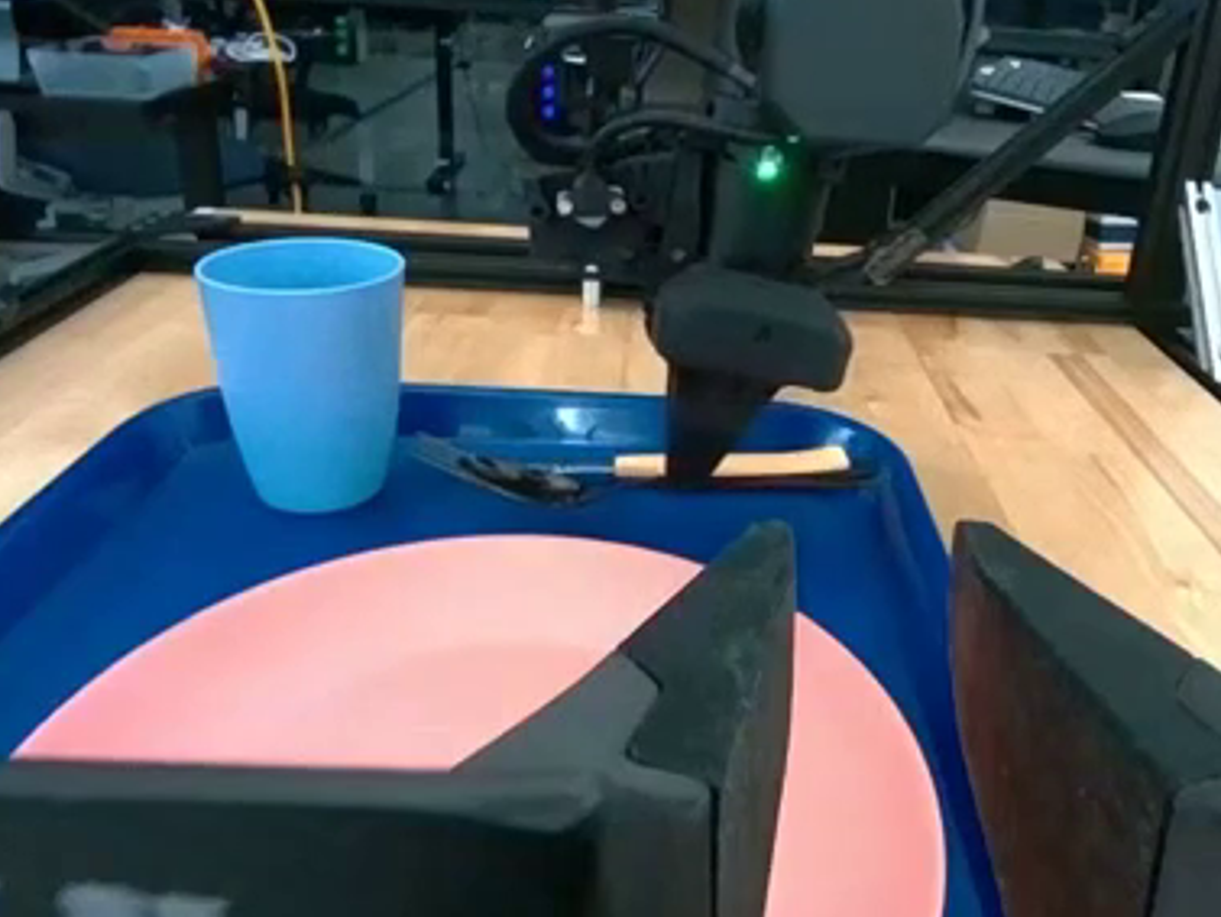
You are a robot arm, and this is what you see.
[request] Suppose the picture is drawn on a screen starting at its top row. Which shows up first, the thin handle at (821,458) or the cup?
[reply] the cup
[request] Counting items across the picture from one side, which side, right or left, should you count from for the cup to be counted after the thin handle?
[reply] right
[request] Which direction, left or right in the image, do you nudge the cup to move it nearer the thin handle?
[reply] right
